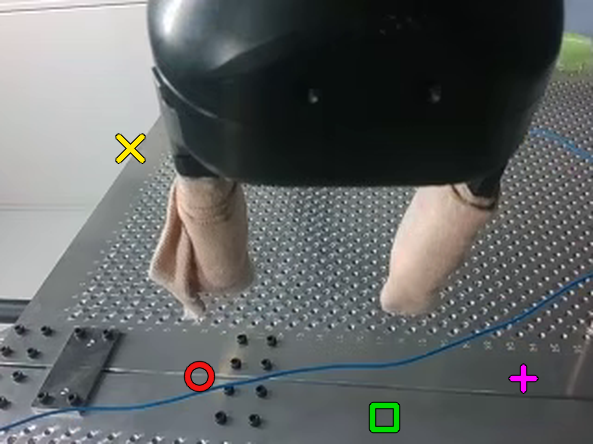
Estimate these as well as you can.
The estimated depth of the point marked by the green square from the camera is 0.481m.
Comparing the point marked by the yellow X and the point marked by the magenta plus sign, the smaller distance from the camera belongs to the point marked by the magenta plus sign.
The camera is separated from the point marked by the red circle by 0.532m.
